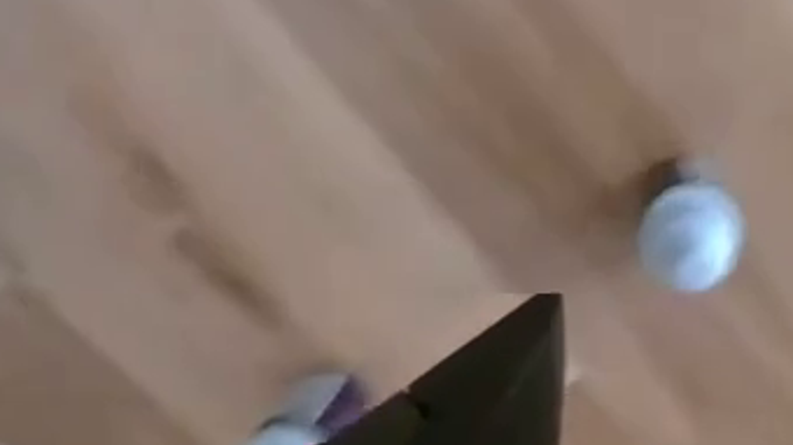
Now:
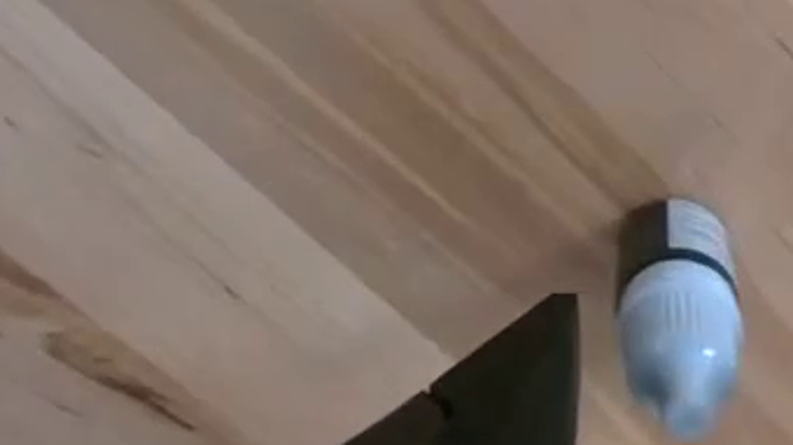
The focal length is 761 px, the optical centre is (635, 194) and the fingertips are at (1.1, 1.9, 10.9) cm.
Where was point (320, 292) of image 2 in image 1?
[403, 212]
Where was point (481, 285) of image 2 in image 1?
[528, 214]
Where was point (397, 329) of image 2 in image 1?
[459, 245]
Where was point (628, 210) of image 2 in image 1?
[649, 165]
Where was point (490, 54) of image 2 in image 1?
[564, 41]
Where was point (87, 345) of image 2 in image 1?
[206, 240]
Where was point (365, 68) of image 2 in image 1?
[471, 44]
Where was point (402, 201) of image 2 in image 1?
[479, 148]
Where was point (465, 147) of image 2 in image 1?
[534, 112]
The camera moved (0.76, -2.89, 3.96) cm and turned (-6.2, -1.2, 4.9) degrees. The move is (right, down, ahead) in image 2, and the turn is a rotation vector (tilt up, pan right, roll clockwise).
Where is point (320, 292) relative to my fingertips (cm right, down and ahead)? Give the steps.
Match in image 1: (403, 212)
Lens distortion: small
With the camera's turn undone = (403, 212) rotated by (6.2, 1.2, -4.9) degrees = (419, 149)
Disparity in y = 149 - 292 = -143 px
Pixels from centre = 149 - 194 = -45 px
Depth = (focal length * move down - pixels from centre * move ahead) / disparity = (761 * (-2.89) - (-45) * 3.96) / (-143) = (-2199.29 - (-178.2)) / (-143) = -2021.09 / (-143) = 14.1 cm
Right of the camera = (x - centre x) * depth / focal length = (320 - 635) * 14.1 / 761 = -5.8 cm
Down from the camera = (y - centre y) * depth / focal length = (292 - 194) * 14.1 / 761 = 1.8 cm
From the fingertips = (right, down, depth) - fingertips = (-5.8, 1.8, 14.1) - (1.1, 1.9, 10.9) = (-6.9, -0.1, 3.2) cm
Between the fingers? no
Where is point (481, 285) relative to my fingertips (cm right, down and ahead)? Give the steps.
Match in image 1: (528, 214)
Lens distortion: small
With the camera's turn undone = (528, 214) rotated by (6.2, 1.2, -4.9) degrees = (543, 140)
Disparity in y = 140 - 285 = -145 px
Pixels from centre = 140 - 194 = -54 px
Depth = (focal length * move down - pixels from centre * move ahead) / disparity = (761 * (-2.89) - (-54) * 3.96) / (-145) = (-2199.29 - (-213.84)) / (-145) = -1985.45 / (-145) = 13.7 cm
Right of the camera = (x - centre x) * depth / focal length = (481 - 635) * 13.7 / 761 = -2.8 cm
Down from the camera = (y - centre y) * depth / focal length = (285 - 194) * 13.7 / 761 = 1.6 cm
From the fingertips = (right, down, depth) - fingertips = (-2.8, 1.6, 13.7) - (1.1, 1.9, 10.9) = (-3.9, -0.3, 2.8) cm
Between the fingers? no
